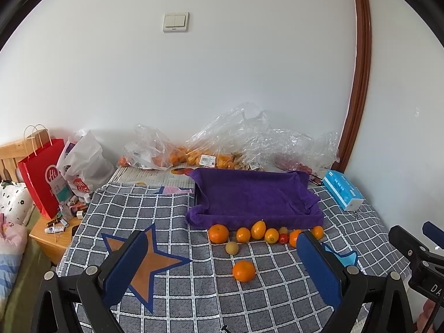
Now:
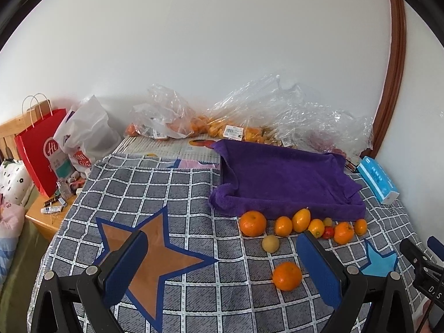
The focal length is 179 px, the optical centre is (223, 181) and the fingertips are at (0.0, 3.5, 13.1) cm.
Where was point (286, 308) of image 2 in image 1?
[244, 295]
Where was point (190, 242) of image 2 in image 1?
[172, 248]
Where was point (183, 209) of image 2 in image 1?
[167, 225]
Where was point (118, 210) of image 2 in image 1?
[118, 227]
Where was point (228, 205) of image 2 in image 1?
[199, 221]
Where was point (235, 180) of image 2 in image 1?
[207, 201]
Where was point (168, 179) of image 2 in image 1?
[155, 203]
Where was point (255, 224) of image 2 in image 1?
[219, 234]
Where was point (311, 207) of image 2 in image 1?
[267, 219]
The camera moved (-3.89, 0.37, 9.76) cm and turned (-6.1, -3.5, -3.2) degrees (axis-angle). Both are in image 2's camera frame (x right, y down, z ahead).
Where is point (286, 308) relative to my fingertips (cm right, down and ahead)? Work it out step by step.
Match in image 1: (244, 295)
Lens distortion: too large to triangulate
Depth: about 17.4 cm
Right of the camera: about 8.0 cm
Down from the camera: about 16.2 cm
Offset = (right, down, depth) - fingertips = (8.0, 16.2, 17.4) - (0.0, 3.5, 13.1) = (8.0, 12.7, 4.3) cm
Between the fingers? no
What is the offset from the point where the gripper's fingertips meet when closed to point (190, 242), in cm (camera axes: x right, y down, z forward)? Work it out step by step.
Match in image 1: (172, 248)
Lens distortion: too large to triangulate
Depth: about 24.4 cm
Right of the camera: about -4.7 cm
Down from the camera: about 8.8 cm
Offset = (right, down, depth) - fingertips = (-4.7, 8.8, 24.4) - (0.0, 3.5, 13.1) = (-4.7, 5.3, 11.3) cm
Between the fingers? no
